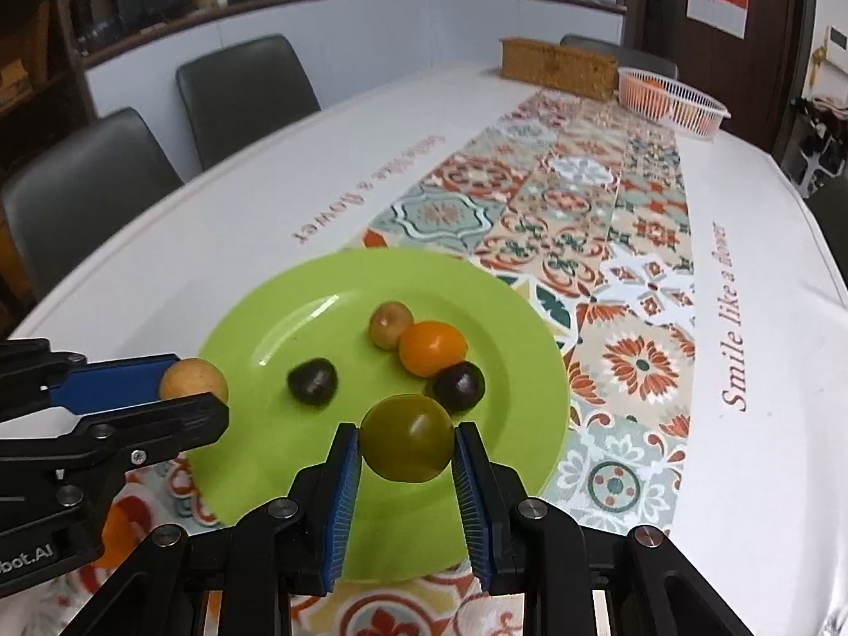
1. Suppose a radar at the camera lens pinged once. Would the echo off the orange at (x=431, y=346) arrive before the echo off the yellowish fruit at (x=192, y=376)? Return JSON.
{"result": "no"}
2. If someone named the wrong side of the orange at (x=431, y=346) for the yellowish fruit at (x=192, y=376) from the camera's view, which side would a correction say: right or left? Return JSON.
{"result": "left"}
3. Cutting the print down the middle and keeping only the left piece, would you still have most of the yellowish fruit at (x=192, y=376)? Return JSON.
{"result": "yes"}
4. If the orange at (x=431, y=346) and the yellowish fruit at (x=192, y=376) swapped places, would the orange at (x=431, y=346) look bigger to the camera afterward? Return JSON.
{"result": "yes"}
